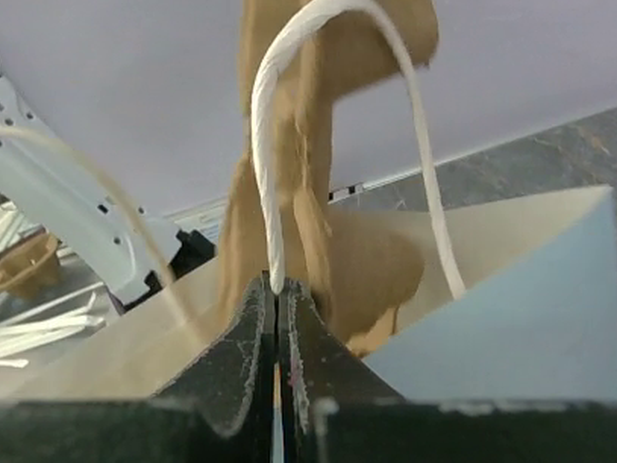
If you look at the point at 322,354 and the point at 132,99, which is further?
the point at 132,99

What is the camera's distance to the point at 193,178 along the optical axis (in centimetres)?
81.2

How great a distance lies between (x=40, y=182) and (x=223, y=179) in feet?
1.32

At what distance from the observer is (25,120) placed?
42.2 centimetres

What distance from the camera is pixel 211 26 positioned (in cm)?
67.6

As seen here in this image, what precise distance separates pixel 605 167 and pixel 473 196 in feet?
0.42

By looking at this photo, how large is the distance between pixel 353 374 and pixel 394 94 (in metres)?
0.66

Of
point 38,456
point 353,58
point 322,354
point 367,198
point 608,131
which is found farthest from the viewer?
point 367,198

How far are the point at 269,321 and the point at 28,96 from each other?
0.74 m

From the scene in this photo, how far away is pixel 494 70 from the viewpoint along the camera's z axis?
2.287 feet

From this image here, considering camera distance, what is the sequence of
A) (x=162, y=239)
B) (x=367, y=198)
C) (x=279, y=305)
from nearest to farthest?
(x=279, y=305)
(x=162, y=239)
(x=367, y=198)

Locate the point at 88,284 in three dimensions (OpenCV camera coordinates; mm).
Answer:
(-295, 71, 788)

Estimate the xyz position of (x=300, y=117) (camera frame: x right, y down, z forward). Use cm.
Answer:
(-0.2, -2.9, 14.9)

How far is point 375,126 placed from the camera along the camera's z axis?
2.436 ft

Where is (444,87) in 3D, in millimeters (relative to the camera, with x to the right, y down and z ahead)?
(163, -173, 711)

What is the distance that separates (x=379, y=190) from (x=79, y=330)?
1.316ft

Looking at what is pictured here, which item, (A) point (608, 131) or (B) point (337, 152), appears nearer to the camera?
(A) point (608, 131)

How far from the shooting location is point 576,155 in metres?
0.61

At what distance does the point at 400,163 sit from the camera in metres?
0.77

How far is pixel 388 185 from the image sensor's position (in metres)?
0.70

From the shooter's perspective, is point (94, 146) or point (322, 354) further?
point (94, 146)

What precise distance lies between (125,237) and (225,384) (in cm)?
39.2

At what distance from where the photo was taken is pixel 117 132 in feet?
2.52
